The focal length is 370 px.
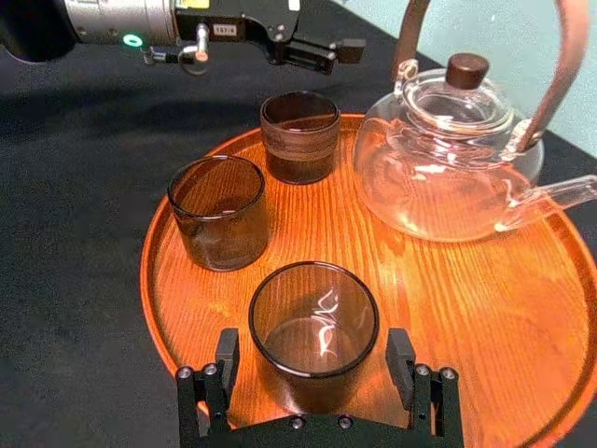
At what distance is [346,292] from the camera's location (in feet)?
0.681

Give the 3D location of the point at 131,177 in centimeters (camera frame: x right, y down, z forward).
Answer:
(-16.4, -5.0, 35.4)

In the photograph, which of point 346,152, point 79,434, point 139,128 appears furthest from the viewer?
point 139,128

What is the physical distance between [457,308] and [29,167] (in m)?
0.413

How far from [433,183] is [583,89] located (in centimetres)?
26.0

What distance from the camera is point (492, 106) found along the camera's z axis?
0.834 ft

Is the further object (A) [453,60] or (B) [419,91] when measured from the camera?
(B) [419,91]

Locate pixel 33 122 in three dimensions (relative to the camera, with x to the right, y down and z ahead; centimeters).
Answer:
(-31.0, -12.4, 42.1)

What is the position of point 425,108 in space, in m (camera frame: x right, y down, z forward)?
(0.089, -0.086, 0.261)

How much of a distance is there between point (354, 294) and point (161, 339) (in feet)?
0.390

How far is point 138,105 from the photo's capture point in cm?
44.8

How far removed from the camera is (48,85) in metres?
0.484

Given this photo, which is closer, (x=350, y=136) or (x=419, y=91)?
(x=419, y=91)

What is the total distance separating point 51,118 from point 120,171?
152 millimetres

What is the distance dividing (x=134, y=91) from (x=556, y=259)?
49.7cm

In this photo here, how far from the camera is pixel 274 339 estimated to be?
235mm

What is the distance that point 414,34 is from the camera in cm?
27.9

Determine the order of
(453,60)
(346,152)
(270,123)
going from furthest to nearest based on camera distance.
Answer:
1. (346,152)
2. (270,123)
3. (453,60)

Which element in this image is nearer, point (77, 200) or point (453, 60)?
point (453, 60)

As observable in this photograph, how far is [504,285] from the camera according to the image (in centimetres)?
26.5

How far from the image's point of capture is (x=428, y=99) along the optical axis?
26.4 centimetres

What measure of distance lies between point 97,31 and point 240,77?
0.241 metres

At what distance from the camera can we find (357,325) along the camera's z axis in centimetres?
20.7
